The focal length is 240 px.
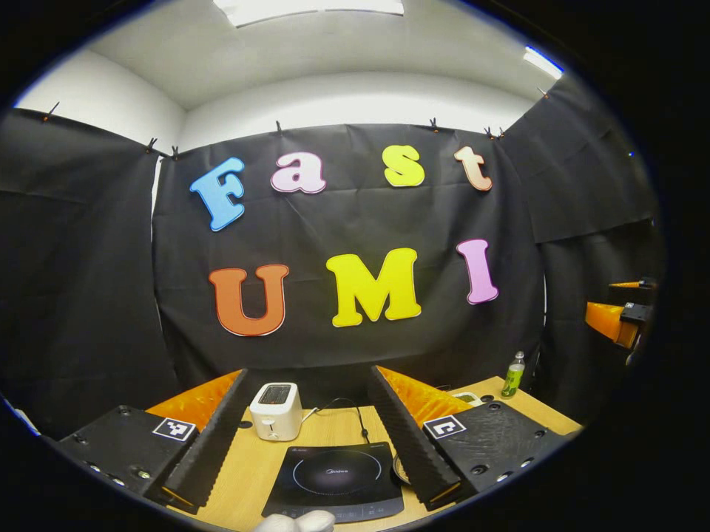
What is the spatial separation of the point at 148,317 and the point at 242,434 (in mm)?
610

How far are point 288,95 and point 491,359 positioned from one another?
216.1 cm

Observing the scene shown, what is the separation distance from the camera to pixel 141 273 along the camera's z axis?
2.097 feet

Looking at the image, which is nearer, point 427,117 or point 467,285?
point 467,285

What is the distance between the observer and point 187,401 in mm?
79

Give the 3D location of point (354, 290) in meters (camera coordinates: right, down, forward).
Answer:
(0.000, 0.099, 0.855)

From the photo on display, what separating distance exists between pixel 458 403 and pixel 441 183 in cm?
104.5

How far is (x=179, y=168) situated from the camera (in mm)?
806

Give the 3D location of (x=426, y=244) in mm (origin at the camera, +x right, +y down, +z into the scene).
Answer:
(285, -97, 906)

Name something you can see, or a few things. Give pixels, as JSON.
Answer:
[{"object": "induction cooktop", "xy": [337, 480]}]

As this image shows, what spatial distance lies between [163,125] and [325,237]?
1.610m

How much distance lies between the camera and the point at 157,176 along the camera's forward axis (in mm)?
773

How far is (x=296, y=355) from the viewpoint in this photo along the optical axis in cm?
79.1

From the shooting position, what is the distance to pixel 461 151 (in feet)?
3.194

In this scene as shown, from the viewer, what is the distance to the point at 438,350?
0.854 m

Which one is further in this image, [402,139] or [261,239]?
[402,139]

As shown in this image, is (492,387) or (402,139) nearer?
(492,387)

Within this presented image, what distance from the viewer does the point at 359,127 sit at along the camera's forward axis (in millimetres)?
938
